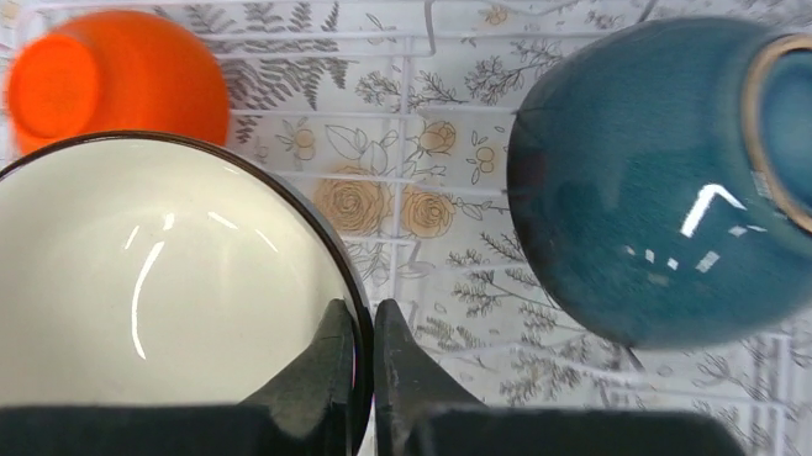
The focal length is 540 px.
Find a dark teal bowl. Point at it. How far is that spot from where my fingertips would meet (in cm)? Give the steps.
Where the fingertips would meet: at (364, 311), depth: about 14.9 cm
Dark teal bowl: at (699, 141), depth: about 14.3 cm
Forward = object depth - fingertip depth = 14.3 - 14.9 = -0.6 cm
Right of the fingertips: about 9.1 cm
Down from the fingertips: about -4.7 cm
Total distance = sqrt(forward^2 + right^2 + down^2) = sqrt((-0.6)^2 + 9.1^2 + (-4.7)^2) = 10.3 cm
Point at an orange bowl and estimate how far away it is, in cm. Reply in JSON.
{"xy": [117, 73], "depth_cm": 22.6}
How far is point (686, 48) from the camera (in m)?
0.155
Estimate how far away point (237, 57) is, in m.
0.301
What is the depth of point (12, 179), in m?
0.132
